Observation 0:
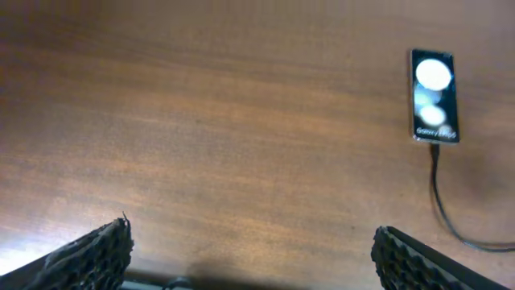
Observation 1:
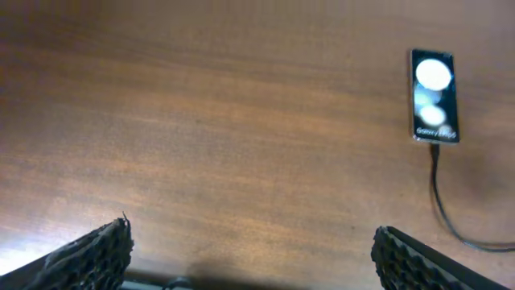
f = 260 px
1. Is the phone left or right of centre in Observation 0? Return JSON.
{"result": "right"}
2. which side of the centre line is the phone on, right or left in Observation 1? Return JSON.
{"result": "right"}
